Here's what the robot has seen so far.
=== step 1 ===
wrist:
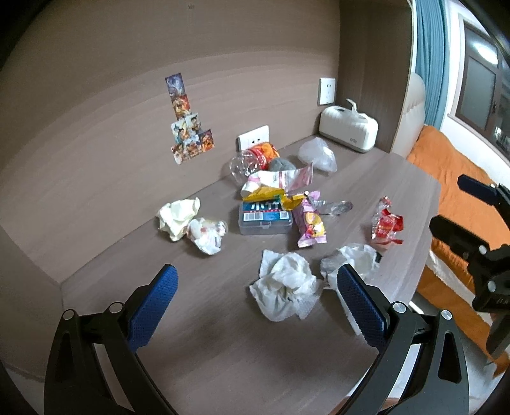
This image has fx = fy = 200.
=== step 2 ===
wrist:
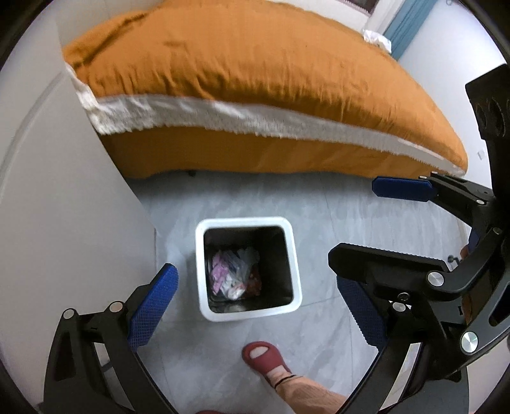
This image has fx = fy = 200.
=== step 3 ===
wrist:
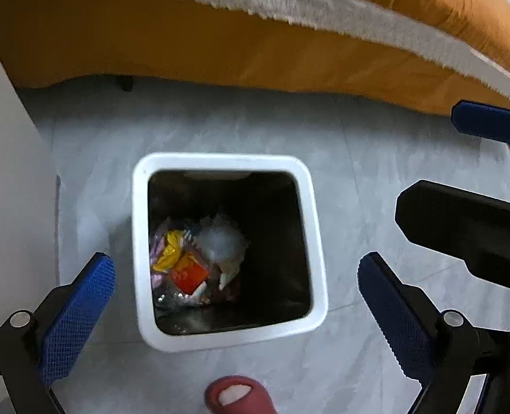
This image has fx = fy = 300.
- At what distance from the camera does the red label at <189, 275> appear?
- 49.0 centimetres
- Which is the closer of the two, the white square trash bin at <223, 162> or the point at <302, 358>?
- the white square trash bin at <223, 162>
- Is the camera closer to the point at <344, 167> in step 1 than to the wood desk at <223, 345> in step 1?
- no
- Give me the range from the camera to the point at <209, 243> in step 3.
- 55.2 centimetres
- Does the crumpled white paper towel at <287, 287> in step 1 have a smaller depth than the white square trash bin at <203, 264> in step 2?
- yes
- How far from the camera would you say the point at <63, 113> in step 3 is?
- 55.0 centimetres
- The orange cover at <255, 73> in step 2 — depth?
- 34.0 centimetres
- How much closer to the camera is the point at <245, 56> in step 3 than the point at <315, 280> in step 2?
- 22.6 centimetres
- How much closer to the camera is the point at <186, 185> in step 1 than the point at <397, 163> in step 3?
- 47.8 centimetres
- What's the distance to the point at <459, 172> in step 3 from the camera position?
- 99.3 centimetres
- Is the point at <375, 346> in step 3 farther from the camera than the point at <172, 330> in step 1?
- yes
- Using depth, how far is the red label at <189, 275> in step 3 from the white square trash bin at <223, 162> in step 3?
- 24.0 centimetres
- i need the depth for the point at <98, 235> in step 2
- 22.0 centimetres
